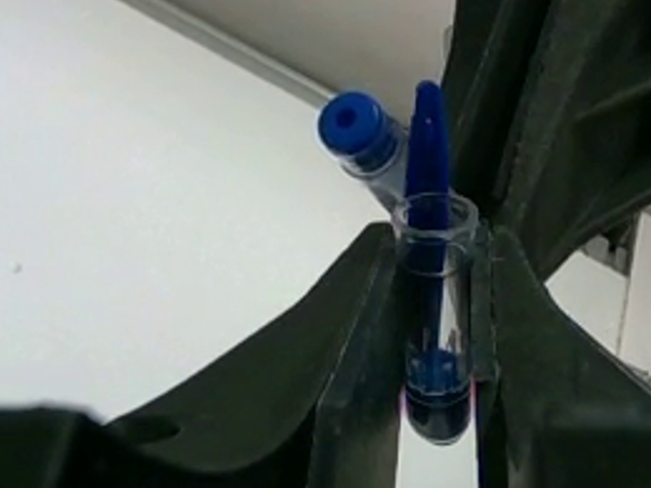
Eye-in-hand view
Q1. Quick one: depth of the surface at (326, 16)? Answer in a sentence.
A1. The surface at (326, 16) sits about 893 mm away.

Q2. Depth reading at the surface at (11, 366)? Tell me briefly.
A2. Somewhere near 586 mm.

Q3. Find out if the surface at (71, 48) is farther than 1700 mm from the camera
A3. no

